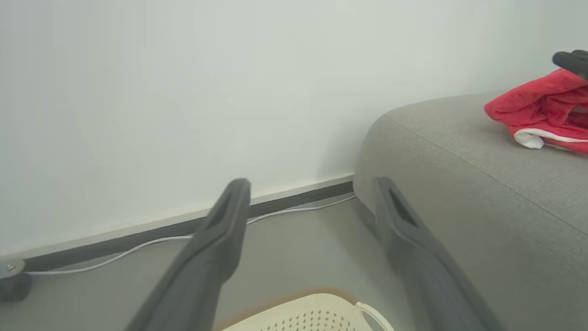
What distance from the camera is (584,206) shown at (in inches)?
14.63

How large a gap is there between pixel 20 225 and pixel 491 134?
960mm

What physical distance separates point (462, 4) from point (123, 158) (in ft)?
3.033

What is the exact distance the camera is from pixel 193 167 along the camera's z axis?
740 millimetres

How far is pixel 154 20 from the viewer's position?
1.815ft

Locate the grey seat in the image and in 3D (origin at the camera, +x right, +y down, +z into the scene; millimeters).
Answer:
[539,200], at (350, 50, 400)

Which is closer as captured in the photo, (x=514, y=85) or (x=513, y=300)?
(x=513, y=300)

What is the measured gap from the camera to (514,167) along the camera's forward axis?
45.3cm

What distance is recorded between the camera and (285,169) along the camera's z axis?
2.803 ft

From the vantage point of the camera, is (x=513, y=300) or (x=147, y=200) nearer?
(x=513, y=300)

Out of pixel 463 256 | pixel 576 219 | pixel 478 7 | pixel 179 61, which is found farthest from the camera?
pixel 478 7

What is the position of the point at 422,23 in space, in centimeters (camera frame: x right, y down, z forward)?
(33.8, -37.3, 76.6)

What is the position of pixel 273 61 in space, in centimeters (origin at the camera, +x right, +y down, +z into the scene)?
(-4.3, -23.1, 67.9)

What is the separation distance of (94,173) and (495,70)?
120.6 centimetres

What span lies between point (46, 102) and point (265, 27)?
1.399 ft

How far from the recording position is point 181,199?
2.540 ft

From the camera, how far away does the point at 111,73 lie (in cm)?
57.3

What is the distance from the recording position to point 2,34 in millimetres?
482
